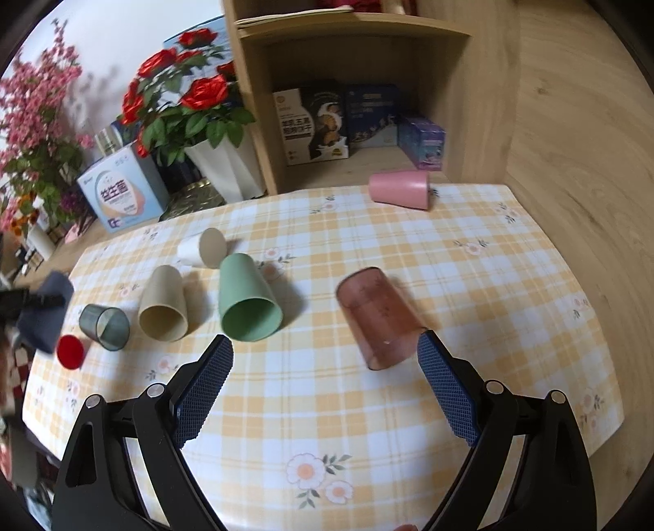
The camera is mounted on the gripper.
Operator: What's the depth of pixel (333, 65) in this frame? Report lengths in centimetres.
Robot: 55.3
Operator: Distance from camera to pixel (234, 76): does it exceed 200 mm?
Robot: Yes.
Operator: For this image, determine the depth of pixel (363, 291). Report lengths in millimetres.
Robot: 251
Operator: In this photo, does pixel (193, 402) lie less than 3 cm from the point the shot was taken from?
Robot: No.
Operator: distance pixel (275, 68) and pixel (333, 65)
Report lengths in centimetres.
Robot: 16.7
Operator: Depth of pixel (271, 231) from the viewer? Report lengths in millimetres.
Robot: 433
